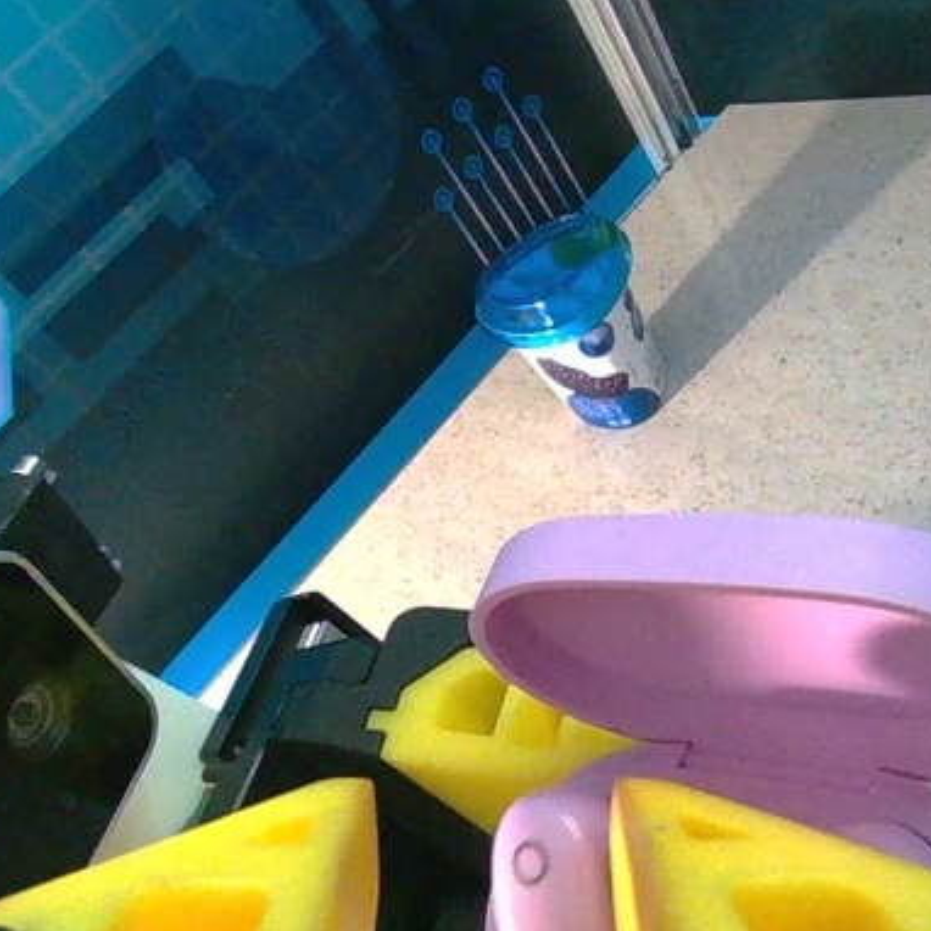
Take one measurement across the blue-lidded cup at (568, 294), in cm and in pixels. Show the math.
Actual size ≈ 12.1 cm
Endpoints: (518, 244), (661, 387)
Apparent size = √((661 - 518)² + (387 - 244)²) = 202 px
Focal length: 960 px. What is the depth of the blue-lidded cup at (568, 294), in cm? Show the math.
Depth = focal length × actual size / apparent size = 960 × 12.1 / 202 = 57.5 cm
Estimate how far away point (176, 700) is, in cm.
15.4
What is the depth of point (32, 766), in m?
0.11
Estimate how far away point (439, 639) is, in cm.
14.5
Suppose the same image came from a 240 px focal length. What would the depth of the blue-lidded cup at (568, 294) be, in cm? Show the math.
Depth = focal length × actual size / apparent size = 240 × 12.1 / 202 = 14.4 cm
